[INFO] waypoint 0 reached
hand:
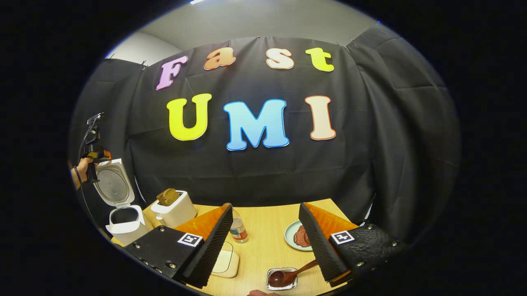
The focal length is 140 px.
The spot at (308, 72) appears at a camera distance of 70.3 cm.
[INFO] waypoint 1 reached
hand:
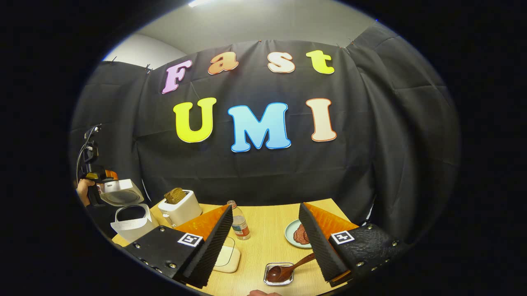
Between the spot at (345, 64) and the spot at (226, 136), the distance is 109.0 cm.
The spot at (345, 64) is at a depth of 67.5 cm.
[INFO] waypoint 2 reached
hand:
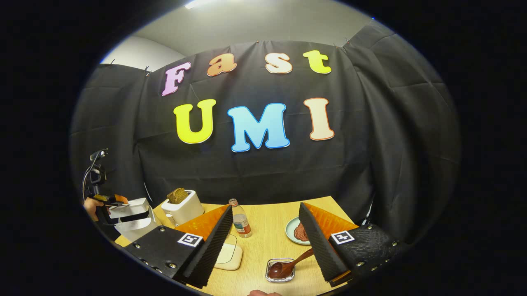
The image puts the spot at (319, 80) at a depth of 74.6 cm.
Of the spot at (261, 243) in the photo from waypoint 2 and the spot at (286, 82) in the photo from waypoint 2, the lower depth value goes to the spot at (261, 243) in the photo from waypoint 2.
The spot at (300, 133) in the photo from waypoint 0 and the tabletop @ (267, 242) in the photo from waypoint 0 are 63.1 cm apart.
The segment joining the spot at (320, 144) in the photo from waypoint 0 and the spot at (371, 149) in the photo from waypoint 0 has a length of 38.0 cm.
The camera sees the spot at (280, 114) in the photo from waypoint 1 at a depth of 75.1 cm.
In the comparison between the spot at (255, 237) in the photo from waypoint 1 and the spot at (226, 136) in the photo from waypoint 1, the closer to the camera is the spot at (255, 237) in the photo from waypoint 1.
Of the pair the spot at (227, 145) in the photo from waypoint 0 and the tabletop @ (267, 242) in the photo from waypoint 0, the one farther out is the spot at (227, 145) in the photo from waypoint 0.
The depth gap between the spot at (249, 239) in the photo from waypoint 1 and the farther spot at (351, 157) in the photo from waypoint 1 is 29.1 cm.
